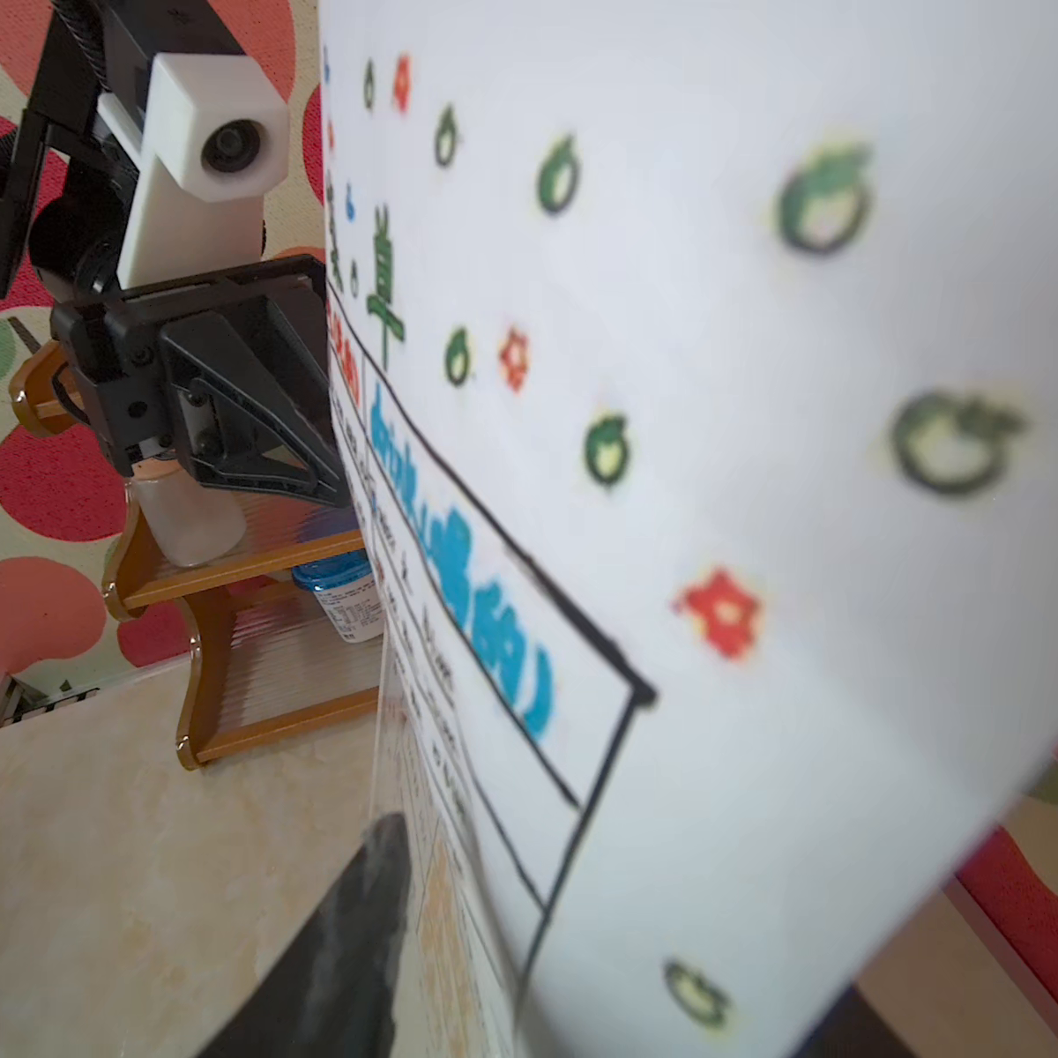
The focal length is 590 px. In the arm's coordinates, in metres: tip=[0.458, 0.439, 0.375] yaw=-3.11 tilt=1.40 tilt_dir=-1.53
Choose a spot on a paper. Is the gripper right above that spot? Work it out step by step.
Paper: at (756, 258)
Where the gripper would land: (549, 847)
Offset right in the picture ~ 0.019 m
Offset up in the picture ~ -0.005 m (measured parallel to the ground, though from here the point appears above the landing spot)
Picture right, in the arm's axes = (cos(yaw), sin(yaw)) = (cos(-3.11), sin(-3.11)) = (-1.000, -0.032)
Picture up, in the arm's axes = (-sin(yaw), cos(yaw)) = (0.032, -1.000)
Move = offset right * picture right + offset up * picture up = 0.019 * (-1.000, -0.032) + (-0.005) * (0.032, -1.000) = (-0.019, 0.004) m
Target = tip + move = (0.458, 0.439) + (-0.019, 0.004) = (0.439, 0.443) m
Distance to move = sqrt((-0.019)**2 + 0.004**2) = 0.019 m
Lined up (within 0.02 m)? 0.019 < 0.02, so yes
